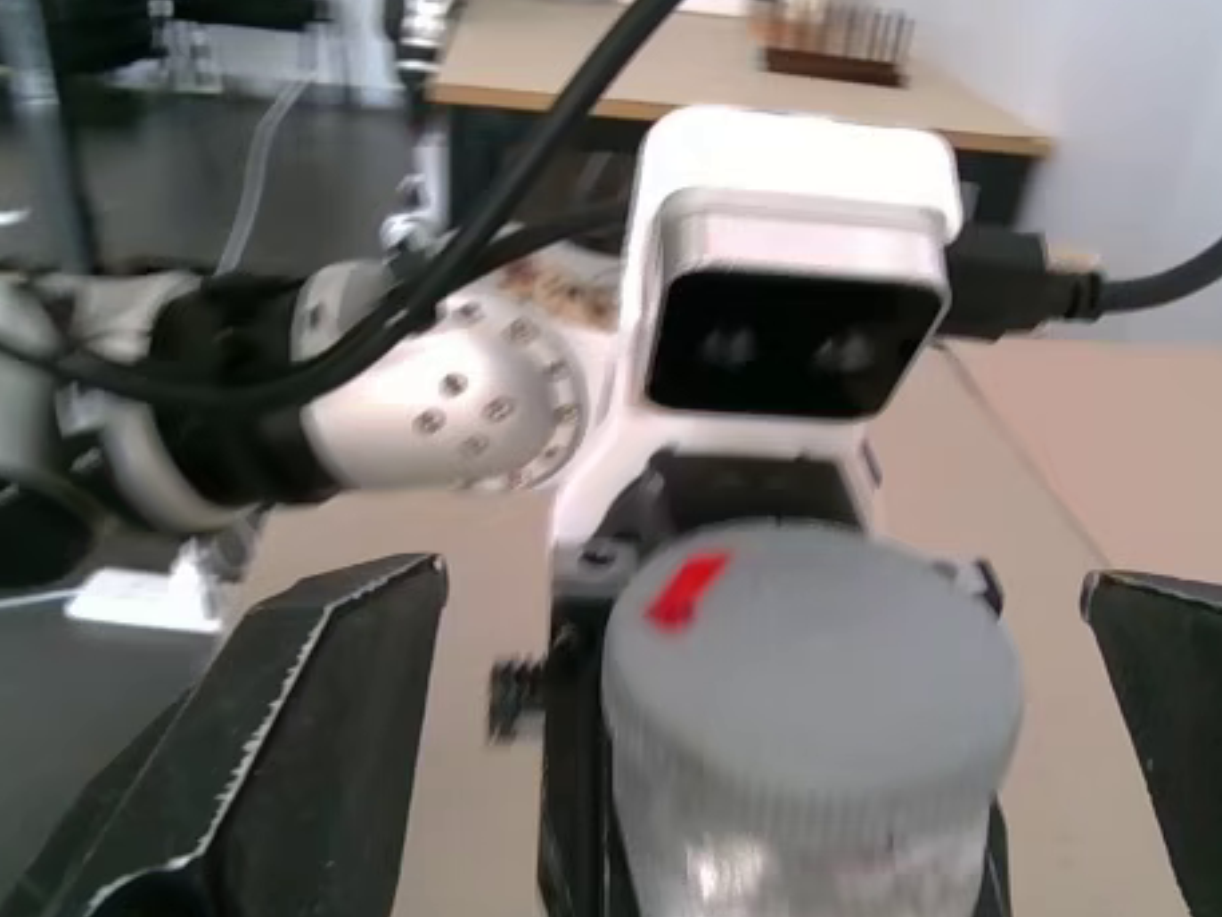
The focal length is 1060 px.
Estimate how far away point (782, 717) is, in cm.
9.9
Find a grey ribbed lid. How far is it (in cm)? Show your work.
Position in the image: (830, 696)
Opposite edges: (607, 632), (1014, 734)
Size in pixels = √((1014 - 607)² + (734 - 632)²) = 420 px
Real size ≈ 4.2 cm
Depth = focal length × real size / size in pixels = 1060 × 4.2 / 420 = 10.6 cm
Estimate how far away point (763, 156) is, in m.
0.145
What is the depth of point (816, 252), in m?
0.142
